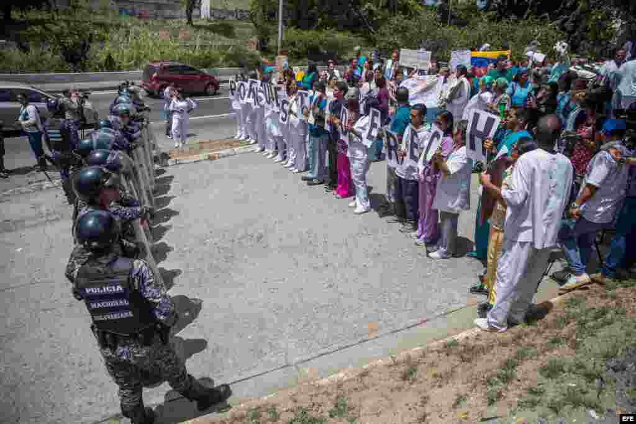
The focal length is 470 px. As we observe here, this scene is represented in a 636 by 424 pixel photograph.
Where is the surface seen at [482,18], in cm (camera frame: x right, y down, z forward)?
(946, -1112, 2691)

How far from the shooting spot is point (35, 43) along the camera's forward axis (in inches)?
1116

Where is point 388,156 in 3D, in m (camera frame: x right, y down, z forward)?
(1.14, -0.91, 7.60)

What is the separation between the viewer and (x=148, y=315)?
11.8 feet

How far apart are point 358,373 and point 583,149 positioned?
421cm

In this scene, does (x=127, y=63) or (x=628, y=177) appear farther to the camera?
(x=127, y=63)

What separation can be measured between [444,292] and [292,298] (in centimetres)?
192

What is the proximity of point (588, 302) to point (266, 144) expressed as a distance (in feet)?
29.3

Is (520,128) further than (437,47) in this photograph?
No

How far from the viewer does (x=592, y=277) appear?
5.64 metres

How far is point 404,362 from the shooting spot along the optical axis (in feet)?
14.8

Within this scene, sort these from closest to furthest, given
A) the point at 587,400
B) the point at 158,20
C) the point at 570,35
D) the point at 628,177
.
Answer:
the point at 587,400 → the point at 628,177 → the point at 570,35 → the point at 158,20

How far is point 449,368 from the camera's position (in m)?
4.22

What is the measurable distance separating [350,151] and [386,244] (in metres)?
1.91

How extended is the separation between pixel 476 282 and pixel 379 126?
2959 millimetres

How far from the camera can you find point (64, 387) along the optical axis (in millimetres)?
4695

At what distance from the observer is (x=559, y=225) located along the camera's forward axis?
435cm

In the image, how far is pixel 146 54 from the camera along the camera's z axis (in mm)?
29469

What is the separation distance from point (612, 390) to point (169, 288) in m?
5.09

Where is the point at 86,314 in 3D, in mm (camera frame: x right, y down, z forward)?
(-2915, 1288, 5895)

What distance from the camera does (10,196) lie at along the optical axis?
407 inches

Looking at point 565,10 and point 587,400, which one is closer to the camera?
point 587,400

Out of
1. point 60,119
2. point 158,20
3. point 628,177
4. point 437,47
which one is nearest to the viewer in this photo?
point 628,177
